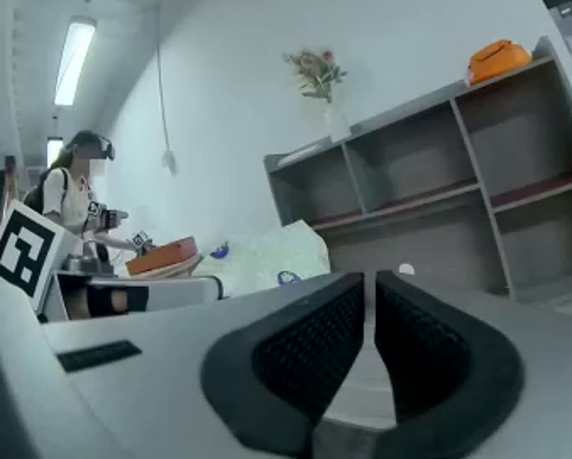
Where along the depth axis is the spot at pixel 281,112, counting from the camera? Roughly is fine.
About 94 cm from the camera.
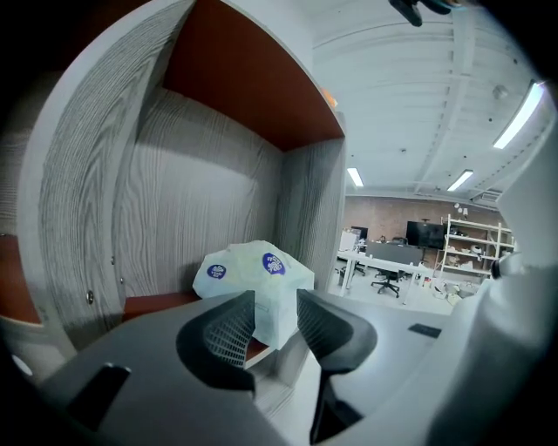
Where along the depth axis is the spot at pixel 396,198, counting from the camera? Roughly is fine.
About 377 cm from the camera.
